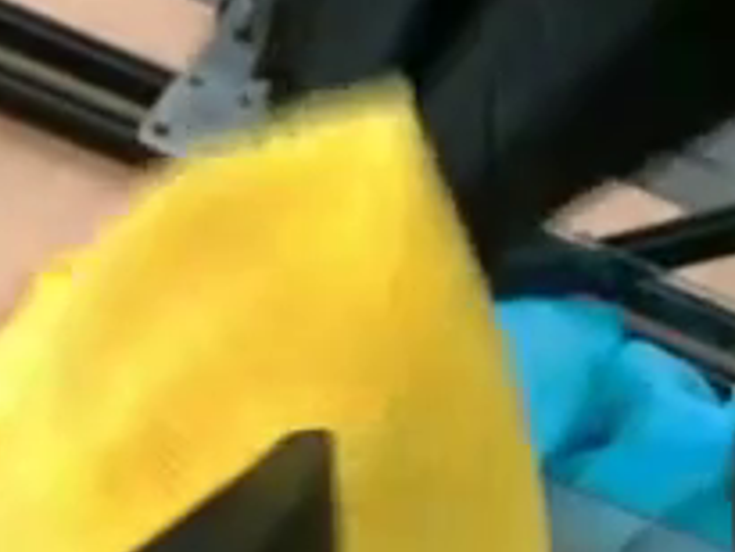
[INFO] z offset the surface at (112, 12) from the surface at (163, 374) (metres): 0.63
[INFO] camera range to the surface at (159, 227) (metres): 0.14
[INFO] the surface at (715, 69) camera distance (metres): 0.13
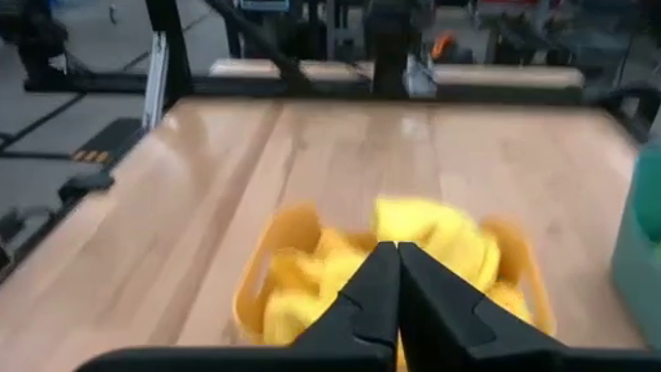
[INFO] z offset the surface at (631, 7) from the surface at (401, 87) (metres): 2.51
[INFO] camera range to the surface at (130, 4) (metres): 4.87
[INFO] the surface at (543, 186) camera distance (metres): 0.51
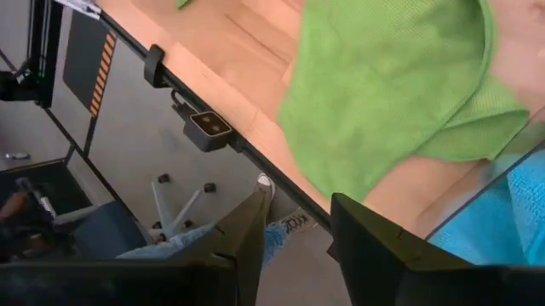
[INFO] z offset the surface at (439, 203) from the surface at (261, 252) (metres): 0.18
[INFO] camera range to the surface at (408, 252) (metres): 0.06
[INFO] the surface at (124, 82) camera distance (metres): 1.83
